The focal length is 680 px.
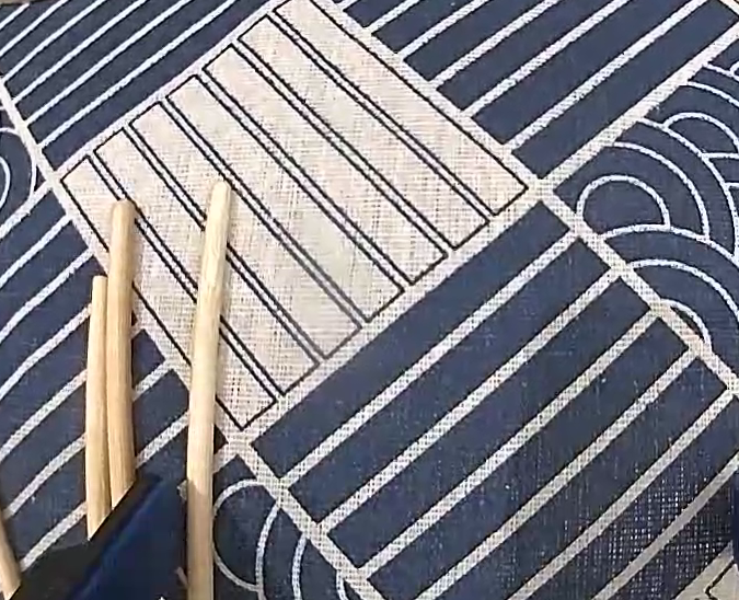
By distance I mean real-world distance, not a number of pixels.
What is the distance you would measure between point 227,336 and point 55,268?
0.04 metres

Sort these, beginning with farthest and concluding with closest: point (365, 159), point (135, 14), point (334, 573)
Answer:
1. point (135, 14)
2. point (365, 159)
3. point (334, 573)

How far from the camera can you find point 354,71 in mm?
139

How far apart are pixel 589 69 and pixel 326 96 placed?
0.06 meters

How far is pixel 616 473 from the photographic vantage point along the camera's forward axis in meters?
0.11

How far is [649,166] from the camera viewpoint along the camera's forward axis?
125 millimetres

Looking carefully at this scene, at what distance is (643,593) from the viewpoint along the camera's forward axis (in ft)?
0.34

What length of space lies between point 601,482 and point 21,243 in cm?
13.1

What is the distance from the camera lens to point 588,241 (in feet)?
0.40

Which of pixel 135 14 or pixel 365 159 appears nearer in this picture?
pixel 365 159

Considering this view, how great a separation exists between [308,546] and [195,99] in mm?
96

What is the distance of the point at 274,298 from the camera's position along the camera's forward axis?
0.13m

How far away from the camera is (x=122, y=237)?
0.437 ft

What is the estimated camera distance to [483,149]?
13.0 cm

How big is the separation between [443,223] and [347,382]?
0.115 ft

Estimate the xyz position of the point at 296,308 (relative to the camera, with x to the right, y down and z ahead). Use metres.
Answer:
(-0.014, 0.002, 0.126)

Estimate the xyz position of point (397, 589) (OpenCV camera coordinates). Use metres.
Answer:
(0.004, 0.050, 0.110)

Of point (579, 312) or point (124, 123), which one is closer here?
point (579, 312)

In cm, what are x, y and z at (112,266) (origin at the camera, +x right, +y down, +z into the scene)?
(-5.3, -0.7, 13.2)

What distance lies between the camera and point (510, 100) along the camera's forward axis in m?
0.13

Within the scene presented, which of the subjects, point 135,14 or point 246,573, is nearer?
point 246,573

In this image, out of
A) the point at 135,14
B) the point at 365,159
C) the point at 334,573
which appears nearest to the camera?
the point at 334,573

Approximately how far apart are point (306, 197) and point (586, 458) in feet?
0.24
